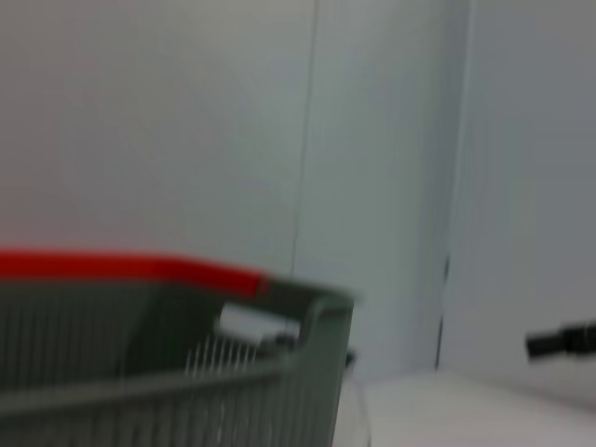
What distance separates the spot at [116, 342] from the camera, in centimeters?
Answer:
roughly 52.8 cm
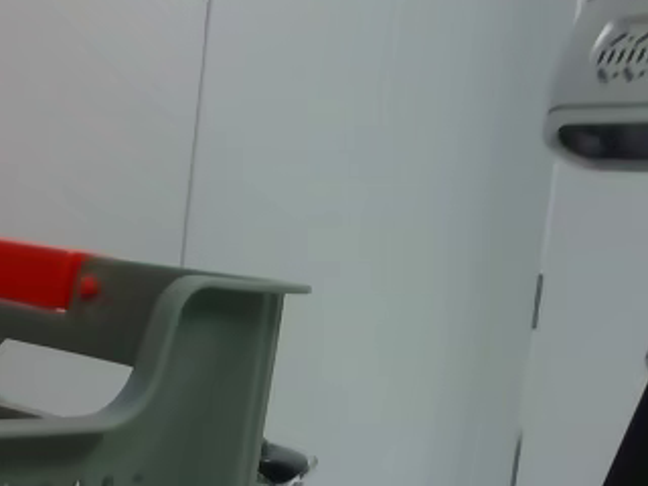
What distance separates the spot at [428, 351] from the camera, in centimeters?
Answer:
roughly 87.6 cm
